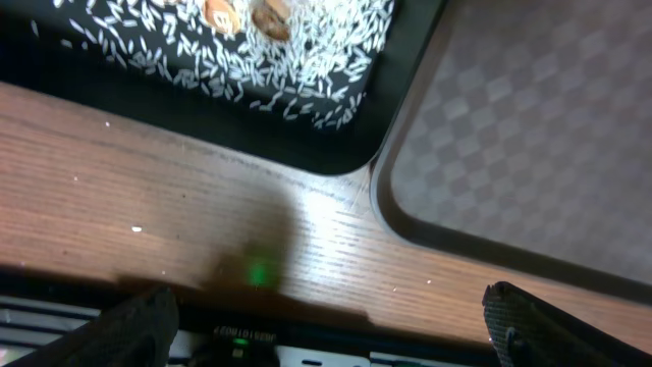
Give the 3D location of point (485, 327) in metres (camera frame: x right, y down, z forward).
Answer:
(0.134, 0.122, 0.280)

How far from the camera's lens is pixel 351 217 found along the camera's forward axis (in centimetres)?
22.5

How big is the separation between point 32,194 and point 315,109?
0.622 ft

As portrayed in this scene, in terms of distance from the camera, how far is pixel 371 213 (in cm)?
22.4

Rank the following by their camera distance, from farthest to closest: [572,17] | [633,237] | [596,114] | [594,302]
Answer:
1. [594,302]
2. [633,237]
3. [596,114]
4. [572,17]

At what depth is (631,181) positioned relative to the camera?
0.213 m

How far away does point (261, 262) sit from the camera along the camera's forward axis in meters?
0.242

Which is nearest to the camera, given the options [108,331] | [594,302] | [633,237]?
[108,331]

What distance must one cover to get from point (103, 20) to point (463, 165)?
0.694 ft

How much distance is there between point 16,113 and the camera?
186 mm

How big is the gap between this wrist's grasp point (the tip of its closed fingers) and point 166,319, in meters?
0.045

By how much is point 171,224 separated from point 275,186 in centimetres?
7.8

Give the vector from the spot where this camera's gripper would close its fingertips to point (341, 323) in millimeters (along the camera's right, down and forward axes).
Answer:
(12, 81, 177)

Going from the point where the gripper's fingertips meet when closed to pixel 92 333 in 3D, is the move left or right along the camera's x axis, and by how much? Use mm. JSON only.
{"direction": "left", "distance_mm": 48}

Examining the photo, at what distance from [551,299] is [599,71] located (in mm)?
179

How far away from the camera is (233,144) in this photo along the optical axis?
15.6 centimetres

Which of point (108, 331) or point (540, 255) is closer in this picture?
point (108, 331)

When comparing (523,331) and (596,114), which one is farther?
(596,114)

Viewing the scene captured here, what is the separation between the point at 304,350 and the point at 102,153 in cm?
19.6

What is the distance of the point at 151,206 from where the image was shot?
0.217m

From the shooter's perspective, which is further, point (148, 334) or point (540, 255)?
point (540, 255)

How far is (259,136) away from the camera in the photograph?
0.562 ft

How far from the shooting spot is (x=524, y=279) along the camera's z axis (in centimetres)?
25.3

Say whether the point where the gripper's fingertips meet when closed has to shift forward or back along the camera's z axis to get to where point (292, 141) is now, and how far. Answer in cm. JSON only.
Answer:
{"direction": "forward", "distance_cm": 8.4}

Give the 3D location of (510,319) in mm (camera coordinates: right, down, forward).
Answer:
(44, 32, 78)

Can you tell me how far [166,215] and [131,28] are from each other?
0.115 metres

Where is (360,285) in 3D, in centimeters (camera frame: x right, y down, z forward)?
(2.4, 7.8, 25.4)
